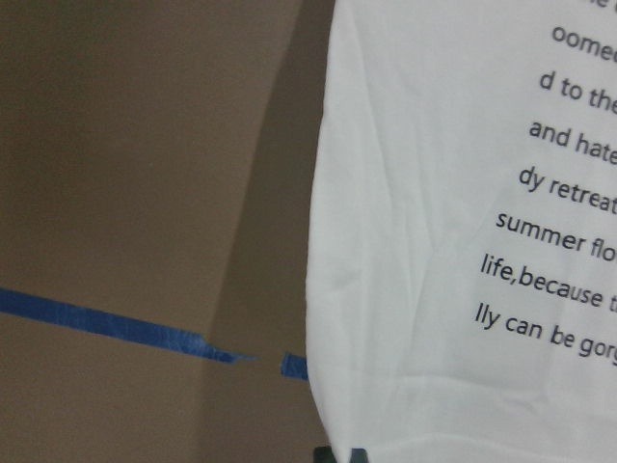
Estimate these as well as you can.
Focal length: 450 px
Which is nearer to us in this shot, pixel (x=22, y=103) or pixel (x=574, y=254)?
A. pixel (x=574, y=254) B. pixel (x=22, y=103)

B

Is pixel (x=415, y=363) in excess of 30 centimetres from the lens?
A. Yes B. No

B

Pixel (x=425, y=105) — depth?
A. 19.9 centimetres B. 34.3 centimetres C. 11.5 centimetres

A

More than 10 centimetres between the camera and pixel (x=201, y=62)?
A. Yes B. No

A

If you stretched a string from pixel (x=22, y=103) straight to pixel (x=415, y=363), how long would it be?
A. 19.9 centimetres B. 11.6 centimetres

A

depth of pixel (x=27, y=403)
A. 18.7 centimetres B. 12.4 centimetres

A

